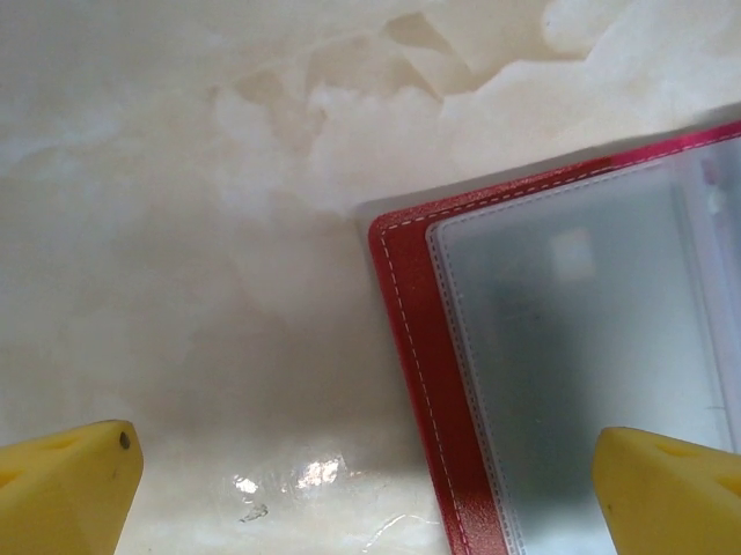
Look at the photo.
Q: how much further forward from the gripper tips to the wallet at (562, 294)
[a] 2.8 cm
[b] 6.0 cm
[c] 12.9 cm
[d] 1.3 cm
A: a
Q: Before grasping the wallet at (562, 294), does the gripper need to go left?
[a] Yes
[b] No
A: b
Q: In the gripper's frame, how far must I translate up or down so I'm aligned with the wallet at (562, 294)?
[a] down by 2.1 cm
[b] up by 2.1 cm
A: b
